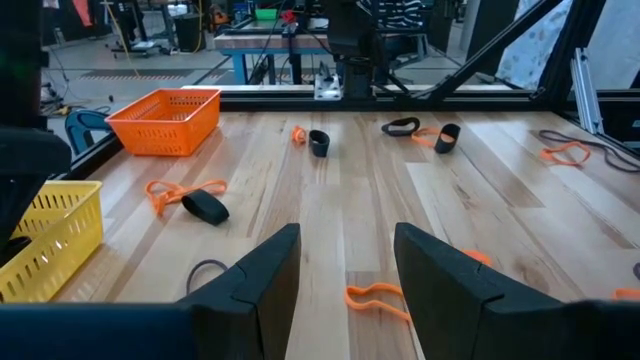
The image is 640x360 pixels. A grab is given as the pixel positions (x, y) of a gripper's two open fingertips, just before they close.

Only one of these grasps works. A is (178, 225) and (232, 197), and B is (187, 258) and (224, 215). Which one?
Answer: A

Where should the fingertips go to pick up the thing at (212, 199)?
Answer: [[187, 227], [222, 197]]

